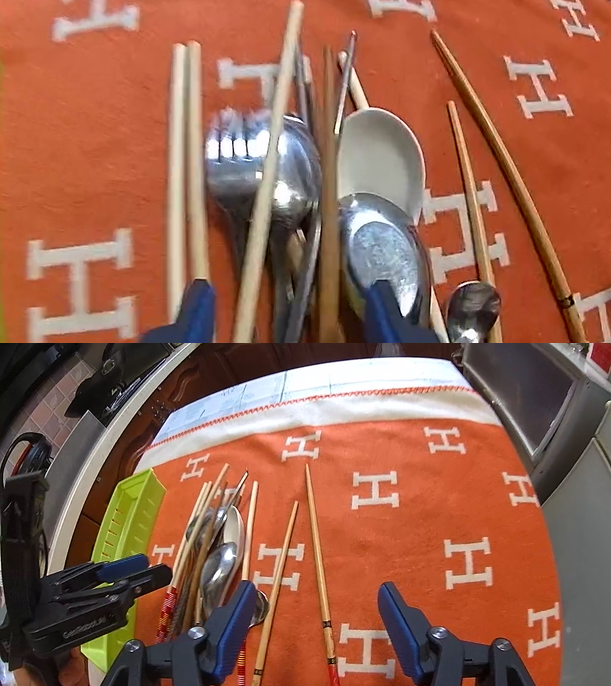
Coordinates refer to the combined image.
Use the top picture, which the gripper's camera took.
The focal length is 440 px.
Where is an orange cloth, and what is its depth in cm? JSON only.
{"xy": [115, 99], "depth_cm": 19.2}
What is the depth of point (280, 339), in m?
0.161
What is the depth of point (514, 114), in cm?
22.8
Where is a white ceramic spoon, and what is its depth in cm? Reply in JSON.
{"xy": [380, 156], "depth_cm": 18.2}
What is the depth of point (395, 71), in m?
0.222
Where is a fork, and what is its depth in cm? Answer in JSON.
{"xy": [233, 156], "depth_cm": 17.5}
